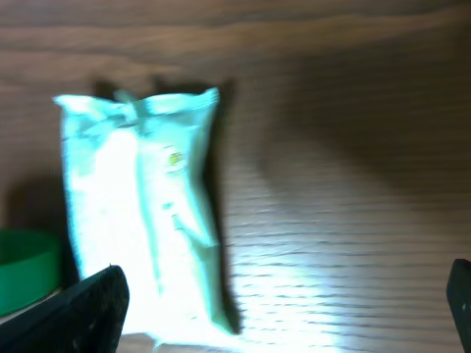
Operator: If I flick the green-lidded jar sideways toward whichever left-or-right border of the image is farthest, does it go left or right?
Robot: right
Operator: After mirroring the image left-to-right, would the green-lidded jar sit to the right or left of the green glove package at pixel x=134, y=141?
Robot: right
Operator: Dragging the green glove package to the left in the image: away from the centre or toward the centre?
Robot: away from the centre
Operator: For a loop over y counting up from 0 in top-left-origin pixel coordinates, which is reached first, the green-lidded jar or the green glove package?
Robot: the green glove package
